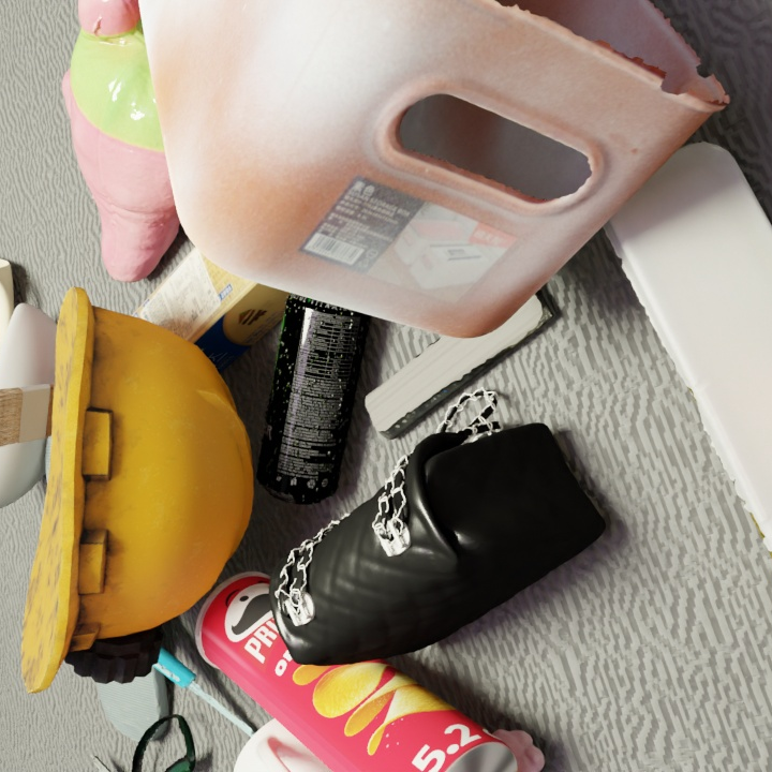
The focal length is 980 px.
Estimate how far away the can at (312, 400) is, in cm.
61.1
